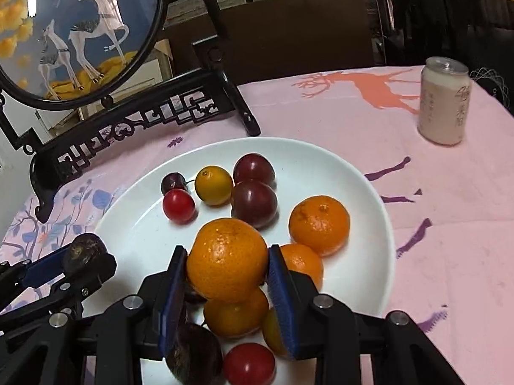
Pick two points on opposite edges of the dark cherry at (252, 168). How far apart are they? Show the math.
True span ~ 3.5 cm
Edge pixels: (234, 168), (273, 170)
Span in pixels = sqrt((273 - 234)**2 + (170 - 168)**2) = 39 px
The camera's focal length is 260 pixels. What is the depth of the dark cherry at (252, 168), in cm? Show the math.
Distance = focal length * true span / span in pixels = 260 * 3.5 / 39 = 23.3 cm
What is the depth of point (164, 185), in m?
0.261
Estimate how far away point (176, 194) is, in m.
0.236
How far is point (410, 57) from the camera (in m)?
0.696
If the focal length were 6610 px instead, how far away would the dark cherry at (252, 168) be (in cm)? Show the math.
Distance = focal length * true span / span in pixels = 6610 * 3.5 / 39 = 593.2 cm
